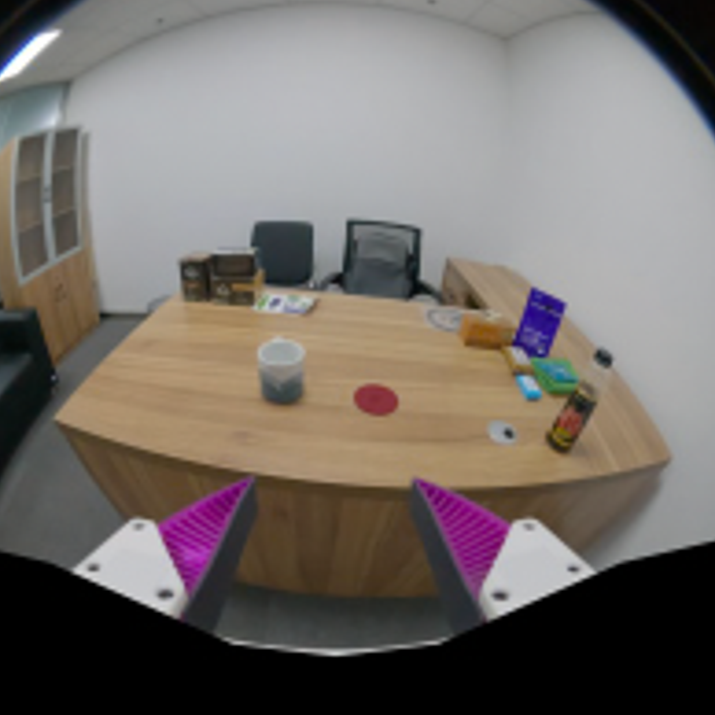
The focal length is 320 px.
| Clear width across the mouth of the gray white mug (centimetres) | 8.4 cm |
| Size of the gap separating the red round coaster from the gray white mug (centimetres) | 10.3 cm |
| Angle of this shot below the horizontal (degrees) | 33 degrees |
